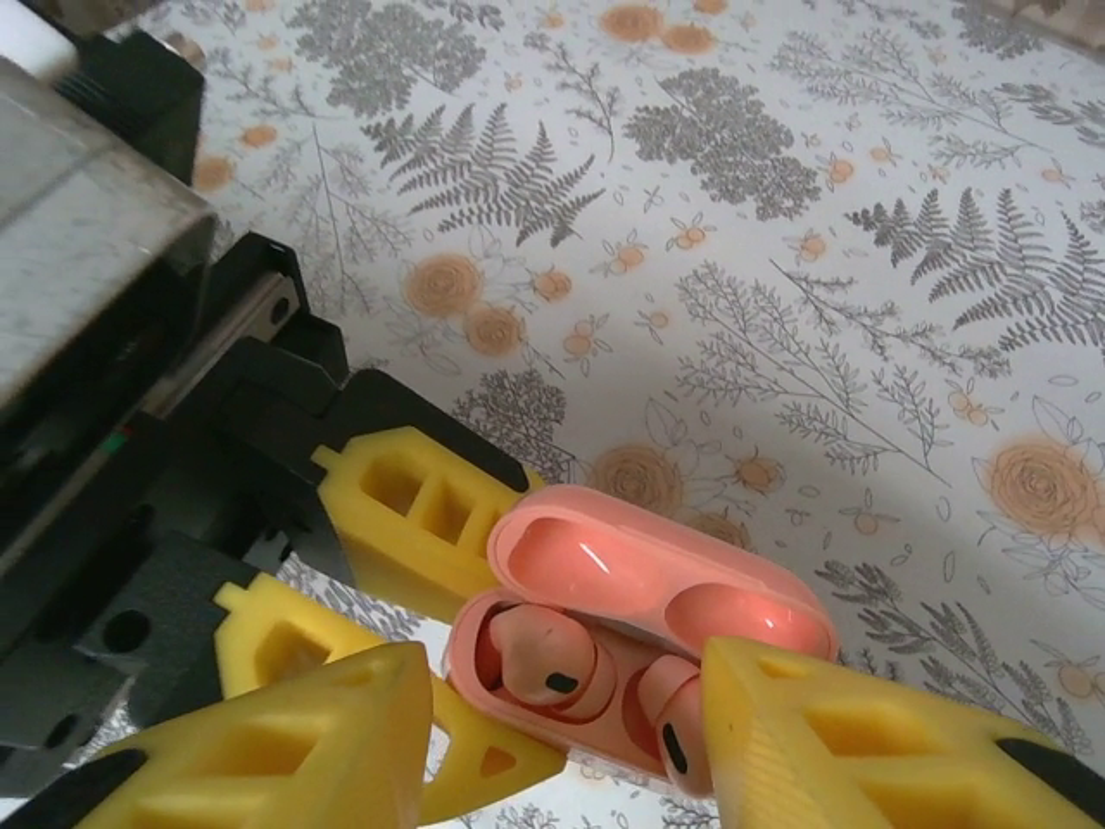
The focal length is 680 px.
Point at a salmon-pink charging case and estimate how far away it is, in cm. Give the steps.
Location: (653, 586)
Edges: (597, 755), (690, 528)
Apparent span = √((690 - 597)² + (755 - 528)²) = 245 px
Physical span ≈ 4.0 cm
Depth = focal length × physical span / apparent span = 680 × 4.0 / 245 = 11.1 cm
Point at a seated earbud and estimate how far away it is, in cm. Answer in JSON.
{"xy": [669, 691], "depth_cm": 11.0}
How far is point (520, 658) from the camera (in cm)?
10.5
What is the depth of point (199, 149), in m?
0.414
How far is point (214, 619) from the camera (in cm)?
9.9
